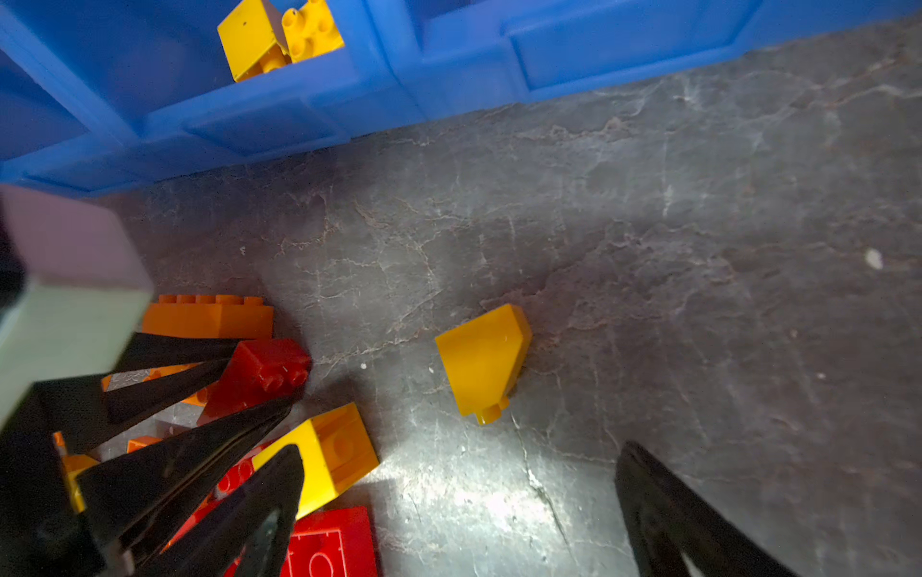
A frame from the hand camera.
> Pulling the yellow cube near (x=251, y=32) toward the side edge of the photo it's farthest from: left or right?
Right
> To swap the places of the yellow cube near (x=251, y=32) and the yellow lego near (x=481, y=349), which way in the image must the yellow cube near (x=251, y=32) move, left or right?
Right
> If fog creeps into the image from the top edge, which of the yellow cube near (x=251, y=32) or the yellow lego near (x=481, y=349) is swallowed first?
The yellow cube
